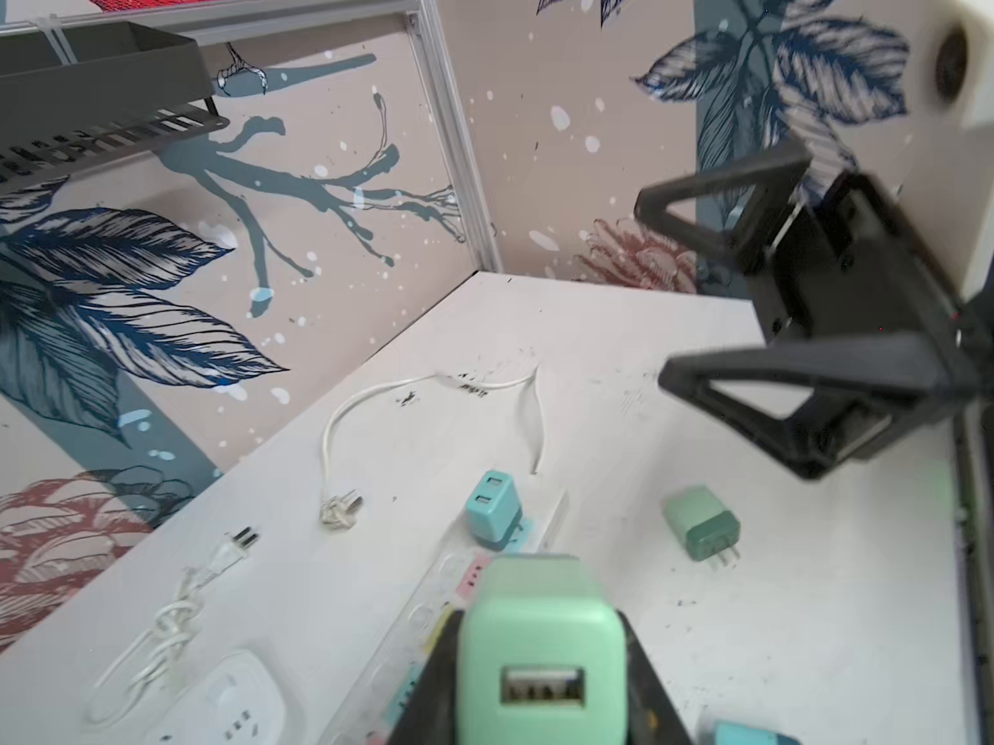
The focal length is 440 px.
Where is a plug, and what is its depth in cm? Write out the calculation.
Pixel: (542, 675)
Edges: (456, 667), (626, 667)
Apparent span = 626 - 456 = 170 px
Physical span ≈ 2.6 cm
Distance from the camera = focal length * physical span / apparent span = 440 * 2.6 / 170 = 6.7 cm
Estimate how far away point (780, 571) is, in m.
0.334
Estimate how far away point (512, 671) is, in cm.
6.5
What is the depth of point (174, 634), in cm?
38.8
